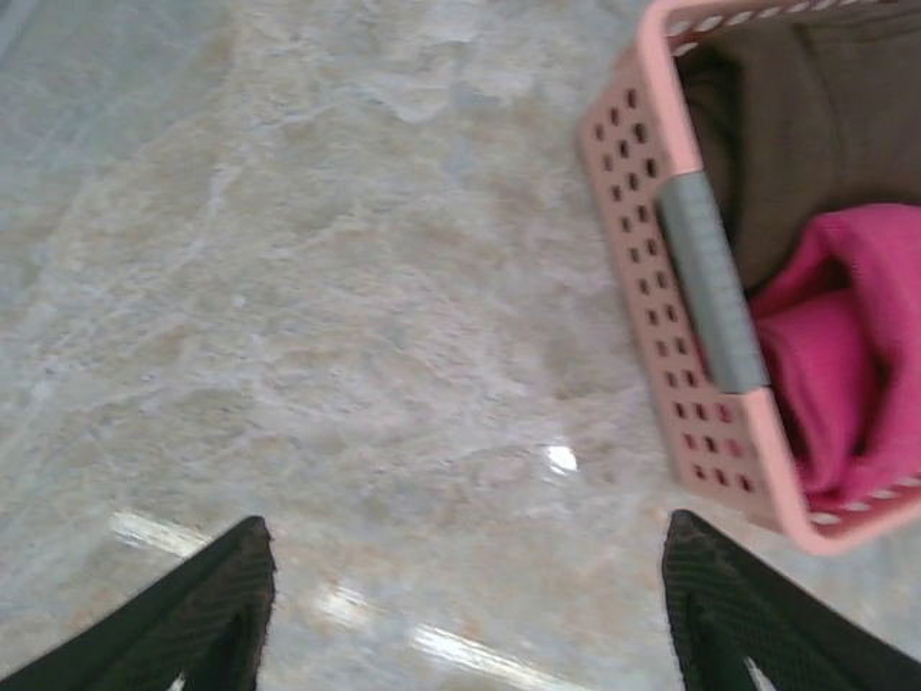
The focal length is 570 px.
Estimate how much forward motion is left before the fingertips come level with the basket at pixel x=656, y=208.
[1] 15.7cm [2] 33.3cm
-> 1
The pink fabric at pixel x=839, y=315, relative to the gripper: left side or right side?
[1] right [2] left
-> 1
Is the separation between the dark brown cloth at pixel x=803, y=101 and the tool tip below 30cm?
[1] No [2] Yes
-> 2
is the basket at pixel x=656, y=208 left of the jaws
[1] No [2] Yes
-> 1
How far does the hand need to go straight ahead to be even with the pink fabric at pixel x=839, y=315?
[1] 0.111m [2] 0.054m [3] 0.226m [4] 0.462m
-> 1
